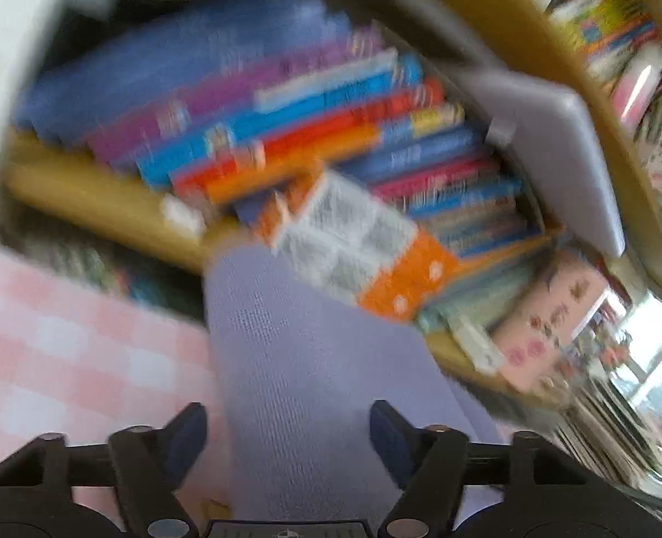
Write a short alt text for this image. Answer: Robot gripper facing lavender fabric in front of a shelf of colourful books.
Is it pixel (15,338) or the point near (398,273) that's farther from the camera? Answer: The point near (398,273)
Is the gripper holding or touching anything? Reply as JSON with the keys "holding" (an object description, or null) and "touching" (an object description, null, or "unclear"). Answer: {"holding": null, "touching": "unclear"}
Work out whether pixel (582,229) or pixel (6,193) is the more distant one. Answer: Pixel (582,229)
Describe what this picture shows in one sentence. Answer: A black two-fingered gripper is in front of a piece of lavender fabric, with a pink and white checked cloth to the left and a wooden shelf of colourful books behind.
